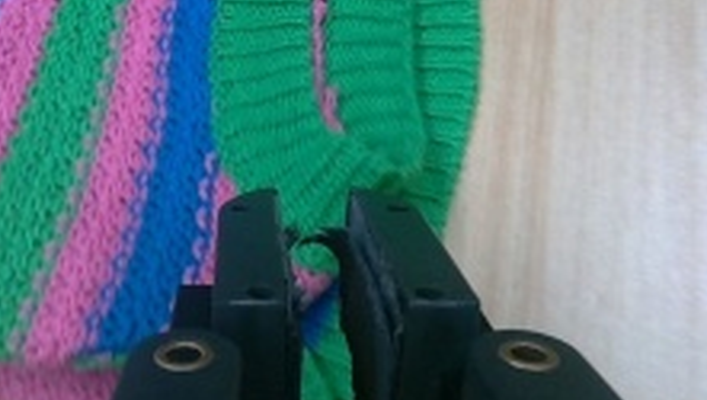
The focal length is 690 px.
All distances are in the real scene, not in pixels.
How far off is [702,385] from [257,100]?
0.099m

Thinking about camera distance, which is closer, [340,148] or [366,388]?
[366,388]

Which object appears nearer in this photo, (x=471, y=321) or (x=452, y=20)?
(x=471, y=321)

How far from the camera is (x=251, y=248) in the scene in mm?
89

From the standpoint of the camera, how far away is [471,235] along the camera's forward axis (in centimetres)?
14.2

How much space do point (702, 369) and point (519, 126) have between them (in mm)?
57

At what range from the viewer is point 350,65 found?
0.506ft

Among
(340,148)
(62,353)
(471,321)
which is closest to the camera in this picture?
(471,321)

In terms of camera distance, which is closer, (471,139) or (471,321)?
(471,321)

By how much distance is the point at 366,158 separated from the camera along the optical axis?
0.144m

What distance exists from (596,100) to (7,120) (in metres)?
0.124

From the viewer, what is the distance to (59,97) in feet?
0.487

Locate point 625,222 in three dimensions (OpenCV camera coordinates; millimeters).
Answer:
(51, 5, 140)

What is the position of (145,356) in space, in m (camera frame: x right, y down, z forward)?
(-0.022, 0.017, 0.071)

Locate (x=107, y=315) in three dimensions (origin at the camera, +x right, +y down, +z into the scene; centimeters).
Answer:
(-4.7, 2.2, 12.7)

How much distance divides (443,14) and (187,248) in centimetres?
7.9

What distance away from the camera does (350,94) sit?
15.1 centimetres

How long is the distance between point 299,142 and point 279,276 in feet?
0.217

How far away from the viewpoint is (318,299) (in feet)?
0.415

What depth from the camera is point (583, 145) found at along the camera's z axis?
148 millimetres

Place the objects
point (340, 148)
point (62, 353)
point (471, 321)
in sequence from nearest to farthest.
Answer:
point (471, 321) → point (62, 353) → point (340, 148)

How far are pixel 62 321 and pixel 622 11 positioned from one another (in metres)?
0.133

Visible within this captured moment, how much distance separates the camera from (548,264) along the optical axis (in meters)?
0.138
